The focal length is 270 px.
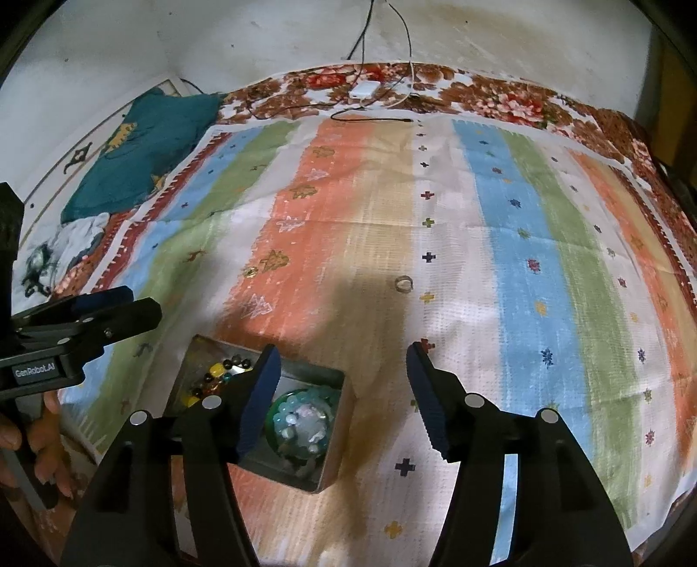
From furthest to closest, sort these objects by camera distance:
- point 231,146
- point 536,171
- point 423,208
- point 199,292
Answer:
point 231,146 > point 536,171 > point 423,208 > point 199,292

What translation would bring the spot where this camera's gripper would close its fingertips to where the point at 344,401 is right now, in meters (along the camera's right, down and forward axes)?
(-0.003, 0.047, 0.052)

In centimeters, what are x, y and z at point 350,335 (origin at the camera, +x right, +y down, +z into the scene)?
(0.3, 5.0, 26.6)

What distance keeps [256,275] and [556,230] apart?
1.433ft

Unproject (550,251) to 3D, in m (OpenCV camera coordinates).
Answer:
(0.280, -0.048, 0.290)

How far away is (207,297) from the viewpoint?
0.311 metres

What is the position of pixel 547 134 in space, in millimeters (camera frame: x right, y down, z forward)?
(555, -419, 499)

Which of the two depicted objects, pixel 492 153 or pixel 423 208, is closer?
pixel 423 208

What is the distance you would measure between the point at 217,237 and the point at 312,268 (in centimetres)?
17.8

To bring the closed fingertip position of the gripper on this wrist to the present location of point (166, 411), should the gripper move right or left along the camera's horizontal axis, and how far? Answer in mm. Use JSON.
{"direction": "left", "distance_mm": 152}

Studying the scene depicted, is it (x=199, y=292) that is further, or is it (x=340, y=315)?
(x=199, y=292)

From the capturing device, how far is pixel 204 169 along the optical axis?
53.5 cm

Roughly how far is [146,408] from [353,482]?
24.2cm

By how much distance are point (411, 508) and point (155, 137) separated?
3.181 ft

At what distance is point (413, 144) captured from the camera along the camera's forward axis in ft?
1.558

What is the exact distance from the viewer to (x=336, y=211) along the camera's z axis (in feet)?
1.226

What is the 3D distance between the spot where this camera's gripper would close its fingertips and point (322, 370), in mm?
64

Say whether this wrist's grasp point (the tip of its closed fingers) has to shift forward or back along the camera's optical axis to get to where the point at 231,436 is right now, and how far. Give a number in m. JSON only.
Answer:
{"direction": "back", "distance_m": 0.063}

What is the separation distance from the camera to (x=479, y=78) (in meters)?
0.610

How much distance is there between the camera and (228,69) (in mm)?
763

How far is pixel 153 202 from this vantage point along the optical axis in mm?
494

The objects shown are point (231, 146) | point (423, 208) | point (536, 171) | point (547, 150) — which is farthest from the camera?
point (231, 146)

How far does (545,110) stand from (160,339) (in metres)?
1.092

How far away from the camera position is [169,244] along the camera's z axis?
1.255 feet

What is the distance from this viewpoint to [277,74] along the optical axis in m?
0.784

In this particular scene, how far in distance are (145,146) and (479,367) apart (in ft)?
2.961
